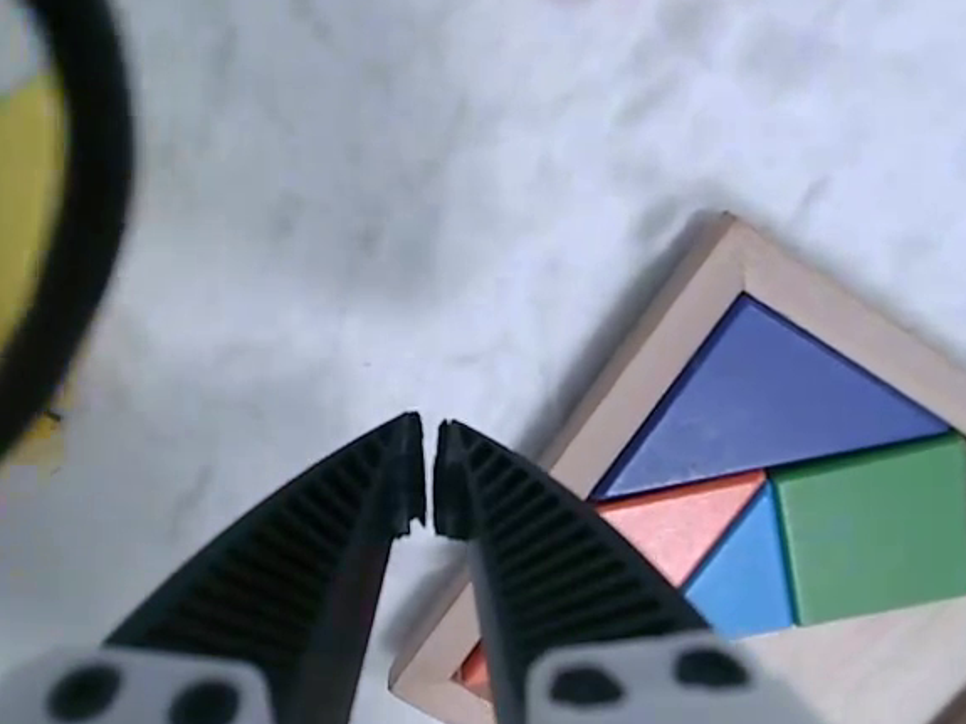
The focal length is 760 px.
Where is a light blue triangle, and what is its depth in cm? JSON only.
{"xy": [741, 582], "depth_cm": 15.0}
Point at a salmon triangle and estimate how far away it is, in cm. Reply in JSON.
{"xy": [686, 526], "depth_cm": 14.7}
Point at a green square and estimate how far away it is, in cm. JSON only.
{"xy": [877, 526], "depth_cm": 14.4}
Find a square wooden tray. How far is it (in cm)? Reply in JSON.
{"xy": [640, 348], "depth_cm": 14.0}
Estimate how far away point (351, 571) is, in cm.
9.6
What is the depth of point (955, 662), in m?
0.16
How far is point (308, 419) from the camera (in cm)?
15.8
